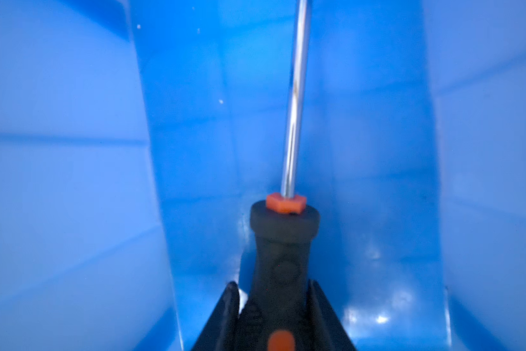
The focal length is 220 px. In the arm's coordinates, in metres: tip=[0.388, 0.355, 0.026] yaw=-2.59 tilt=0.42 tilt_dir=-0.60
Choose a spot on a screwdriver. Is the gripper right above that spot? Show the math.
Screwdriver: at (283, 232)
Spot straight below the gripper: (270, 289)
Offset right in the image ~ 0.007 m
Offset up in the image ~ 0.029 m
Image right, in the arm's axes = (cos(yaw), sin(yaw)) = (cos(-2.59), sin(-2.59)) = (-0.852, -0.524)
Image up, in the arm's axes = (-sin(yaw), cos(yaw)) = (0.524, -0.852)
Move = offset right * image right + offset up * image up = 0.007 * (-0.852, -0.524) + 0.029 * (0.524, -0.852) = (0.009, -0.028) m
Target = tip + move = (0.388, 0.355) + (0.009, -0.028) = (0.397, 0.327) m
Length of the move = sqrt(0.009**2 + (-0.028)**2) = 0.029 m
Lined up (within 0.02 m)? 0.029 >= 0.02, so no
